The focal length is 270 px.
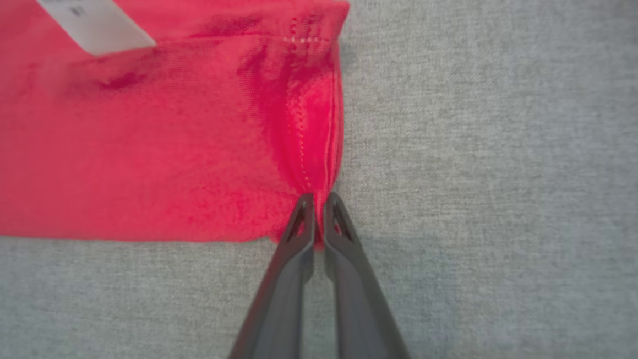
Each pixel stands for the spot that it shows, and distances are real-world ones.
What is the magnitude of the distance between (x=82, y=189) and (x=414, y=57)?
0.146 metres

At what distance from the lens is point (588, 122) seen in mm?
95

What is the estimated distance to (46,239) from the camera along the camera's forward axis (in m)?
0.113

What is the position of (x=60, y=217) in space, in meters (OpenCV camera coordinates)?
(-0.112, 0.016, 0.111)

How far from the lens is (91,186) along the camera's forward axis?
0.109 metres

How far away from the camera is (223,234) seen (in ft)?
0.335

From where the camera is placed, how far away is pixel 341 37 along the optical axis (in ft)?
0.359

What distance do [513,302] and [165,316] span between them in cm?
12.7

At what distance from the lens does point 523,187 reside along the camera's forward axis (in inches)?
3.74

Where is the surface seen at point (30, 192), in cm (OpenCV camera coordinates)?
(-12.9, 0.6, 11.3)

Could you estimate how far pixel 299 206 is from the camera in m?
0.090

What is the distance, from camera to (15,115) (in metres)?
0.116

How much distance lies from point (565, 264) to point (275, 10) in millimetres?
138

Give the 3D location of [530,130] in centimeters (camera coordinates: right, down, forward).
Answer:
(7.5, -1.7, 9.7)

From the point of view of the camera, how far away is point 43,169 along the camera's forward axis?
11.2 centimetres

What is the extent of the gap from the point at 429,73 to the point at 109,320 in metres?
0.161

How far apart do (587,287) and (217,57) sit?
0.504 feet

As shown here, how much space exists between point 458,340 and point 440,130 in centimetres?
7.3
